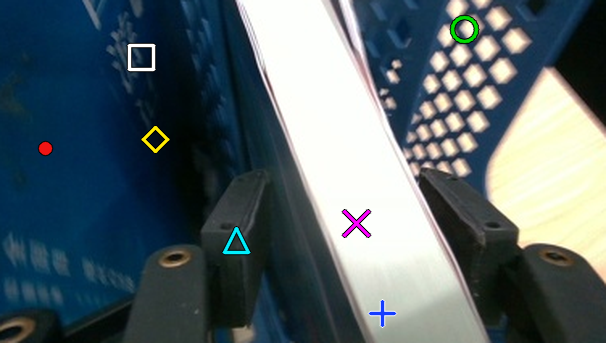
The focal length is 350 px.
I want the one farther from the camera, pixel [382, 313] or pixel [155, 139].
Pixel [155, 139]

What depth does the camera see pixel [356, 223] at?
7.4cm

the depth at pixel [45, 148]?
8.0cm

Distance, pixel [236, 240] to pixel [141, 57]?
11.7cm

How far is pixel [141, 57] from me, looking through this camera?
15.2cm

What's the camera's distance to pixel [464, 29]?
22.2cm

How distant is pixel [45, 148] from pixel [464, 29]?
23.3cm

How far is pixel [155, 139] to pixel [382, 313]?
14.5cm

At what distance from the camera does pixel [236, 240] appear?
7.1cm

